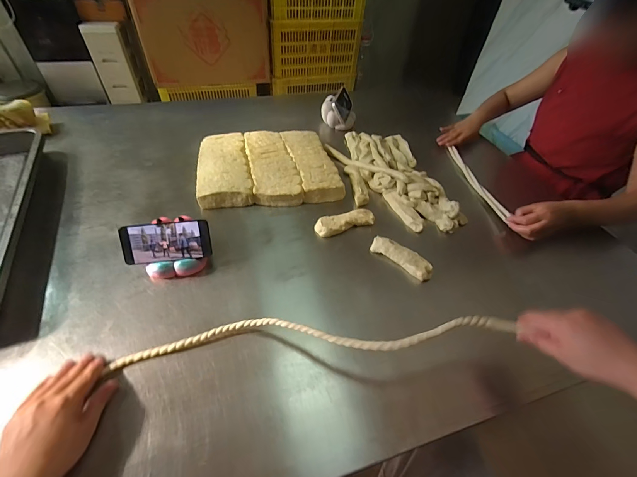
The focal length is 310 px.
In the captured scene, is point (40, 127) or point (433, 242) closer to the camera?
point (433, 242)

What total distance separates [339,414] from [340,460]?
5.6 centimetres

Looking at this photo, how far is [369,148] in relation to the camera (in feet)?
3.021

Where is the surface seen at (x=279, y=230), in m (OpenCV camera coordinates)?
(-0.092, -0.018, 0.718)

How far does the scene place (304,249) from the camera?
2.270ft

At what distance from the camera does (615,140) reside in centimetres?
80.6

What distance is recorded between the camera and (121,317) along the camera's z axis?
1.786 ft

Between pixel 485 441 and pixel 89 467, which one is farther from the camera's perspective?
pixel 485 441

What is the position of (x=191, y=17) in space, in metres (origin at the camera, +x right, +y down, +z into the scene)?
(-0.701, -1.219, 1.696)

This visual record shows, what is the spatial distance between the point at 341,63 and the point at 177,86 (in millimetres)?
1080

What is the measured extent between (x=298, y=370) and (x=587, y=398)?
801 mm

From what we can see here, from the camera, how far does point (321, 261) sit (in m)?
0.677

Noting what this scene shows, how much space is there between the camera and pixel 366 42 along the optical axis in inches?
88.31

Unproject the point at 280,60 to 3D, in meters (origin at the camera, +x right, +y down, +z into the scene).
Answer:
(-0.244, -1.158, 1.990)

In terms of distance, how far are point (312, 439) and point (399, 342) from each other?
0.185m

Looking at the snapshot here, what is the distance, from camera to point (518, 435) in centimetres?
91.5

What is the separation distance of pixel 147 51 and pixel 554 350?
225.3 centimetres

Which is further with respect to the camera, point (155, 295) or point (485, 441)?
point (485, 441)

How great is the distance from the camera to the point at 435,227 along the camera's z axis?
73.9 centimetres

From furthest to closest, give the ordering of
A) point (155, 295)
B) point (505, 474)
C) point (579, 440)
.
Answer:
point (505, 474) > point (579, 440) > point (155, 295)

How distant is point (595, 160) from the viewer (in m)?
0.848

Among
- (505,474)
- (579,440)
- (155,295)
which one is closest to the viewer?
(155,295)

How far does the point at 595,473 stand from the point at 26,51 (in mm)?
3289
